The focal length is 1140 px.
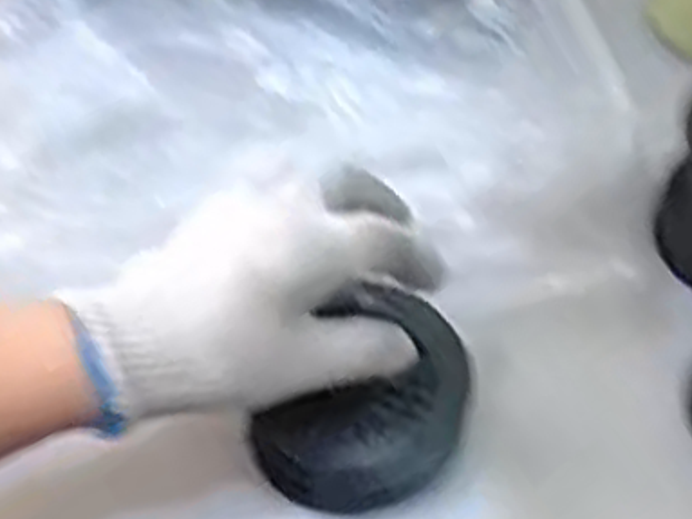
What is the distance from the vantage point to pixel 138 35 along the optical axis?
590 mm

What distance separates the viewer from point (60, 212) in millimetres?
549

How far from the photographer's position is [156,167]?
0.57m

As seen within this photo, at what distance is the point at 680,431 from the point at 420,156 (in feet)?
0.63

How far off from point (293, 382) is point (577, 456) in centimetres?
18.3

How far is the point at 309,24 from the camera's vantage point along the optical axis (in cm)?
62.5

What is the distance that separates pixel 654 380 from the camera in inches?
23.11

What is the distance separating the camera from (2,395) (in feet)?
1.31

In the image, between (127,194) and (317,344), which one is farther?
(127,194)

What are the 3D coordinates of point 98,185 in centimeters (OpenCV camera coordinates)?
(-12.1, -3.6, 55.8)

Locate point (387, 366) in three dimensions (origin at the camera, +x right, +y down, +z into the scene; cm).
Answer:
(1.8, 4.7, 50.8)

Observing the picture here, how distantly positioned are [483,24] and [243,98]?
129 mm

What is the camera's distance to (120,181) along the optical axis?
56.4cm

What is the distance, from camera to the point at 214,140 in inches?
23.15

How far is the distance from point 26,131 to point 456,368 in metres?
0.23

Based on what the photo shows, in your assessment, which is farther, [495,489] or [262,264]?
[495,489]

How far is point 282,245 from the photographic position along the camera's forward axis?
18.43 inches

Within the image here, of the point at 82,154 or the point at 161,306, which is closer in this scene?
the point at 161,306

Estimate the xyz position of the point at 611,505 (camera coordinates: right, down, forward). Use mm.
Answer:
(134, 124, 579)

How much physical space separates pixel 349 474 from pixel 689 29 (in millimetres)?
368

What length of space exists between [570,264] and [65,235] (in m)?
0.25
